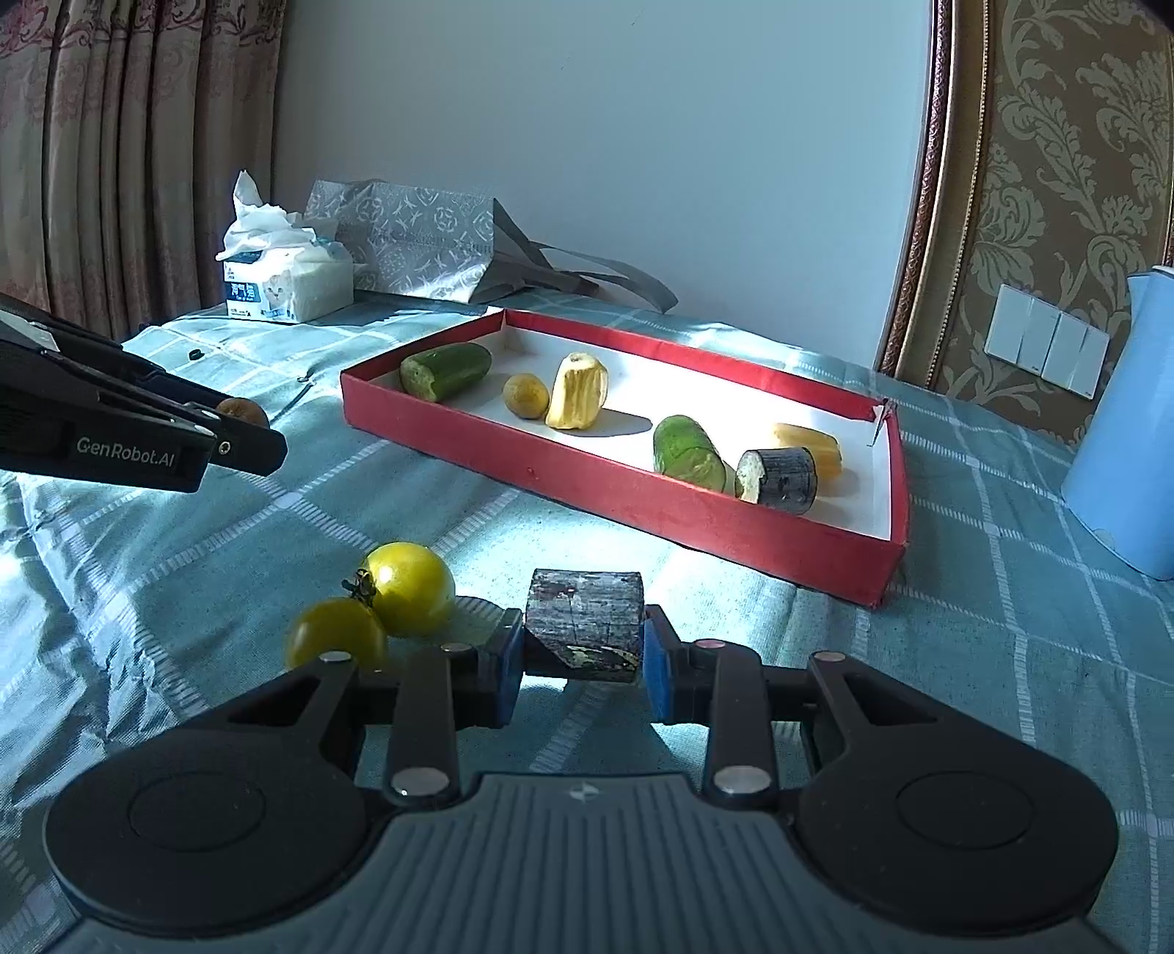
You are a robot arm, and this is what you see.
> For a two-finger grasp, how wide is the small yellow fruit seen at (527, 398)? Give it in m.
0.028 metres
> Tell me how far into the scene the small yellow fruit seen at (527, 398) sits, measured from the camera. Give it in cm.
32.6 centimetres
